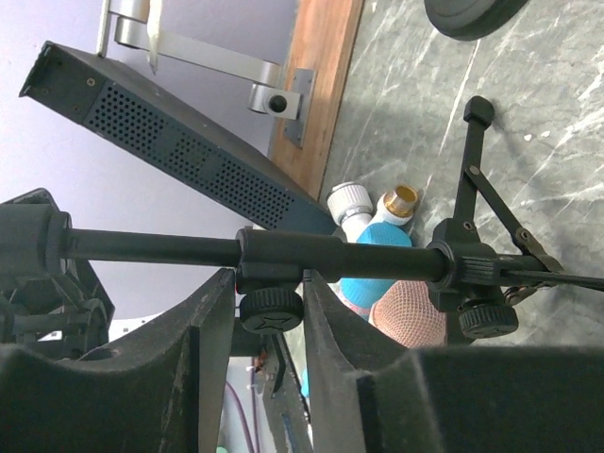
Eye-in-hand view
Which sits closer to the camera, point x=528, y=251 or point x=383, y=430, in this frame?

point x=383, y=430

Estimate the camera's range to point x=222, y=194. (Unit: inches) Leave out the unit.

14

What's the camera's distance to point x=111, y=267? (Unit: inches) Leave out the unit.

34

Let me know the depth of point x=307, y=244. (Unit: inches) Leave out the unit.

6

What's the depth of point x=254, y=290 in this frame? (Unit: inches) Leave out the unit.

6

